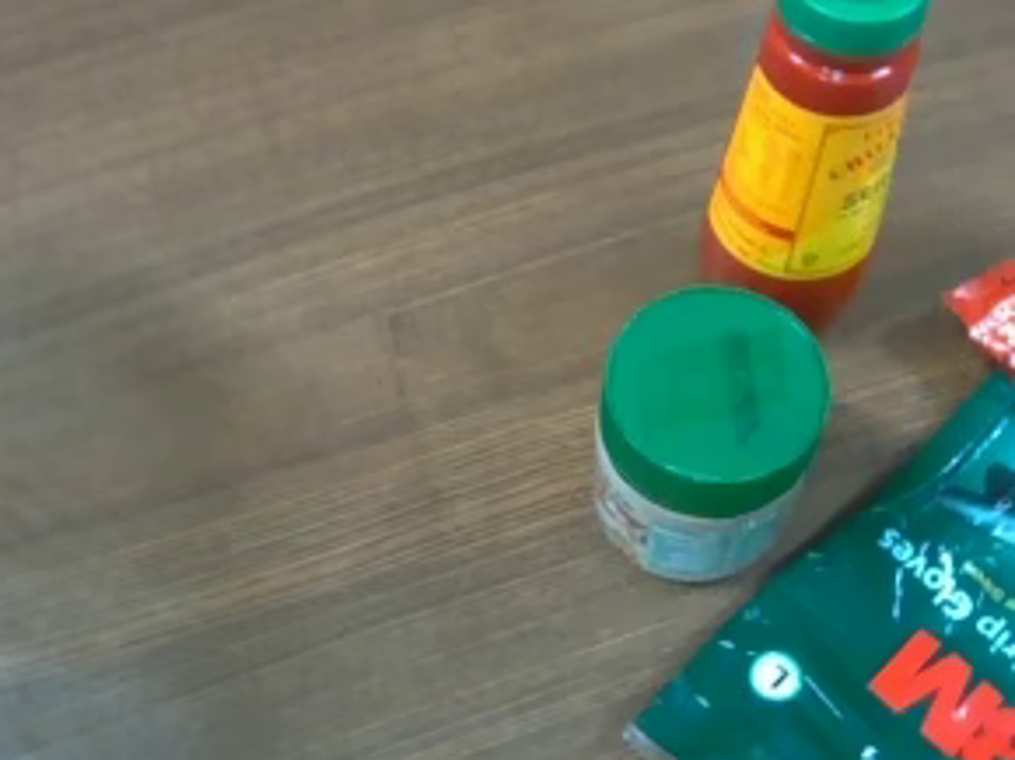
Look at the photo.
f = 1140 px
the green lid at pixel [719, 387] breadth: 62mm
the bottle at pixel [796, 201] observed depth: 358mm
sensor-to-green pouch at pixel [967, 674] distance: 358mm
